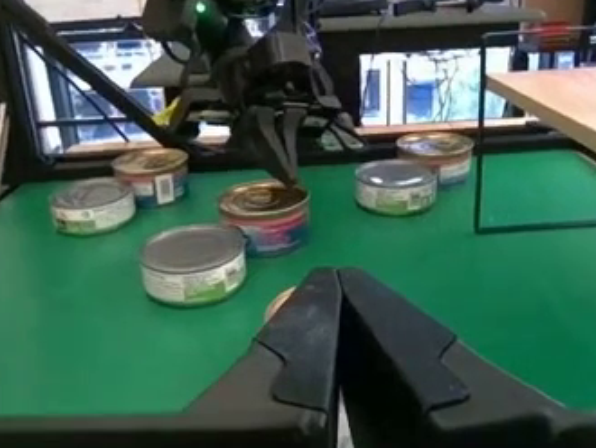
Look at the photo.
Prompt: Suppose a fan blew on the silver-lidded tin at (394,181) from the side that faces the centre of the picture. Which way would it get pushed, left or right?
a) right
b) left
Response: a

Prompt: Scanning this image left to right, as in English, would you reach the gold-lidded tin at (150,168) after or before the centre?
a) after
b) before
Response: b

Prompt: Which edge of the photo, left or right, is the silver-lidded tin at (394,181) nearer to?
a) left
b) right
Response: b

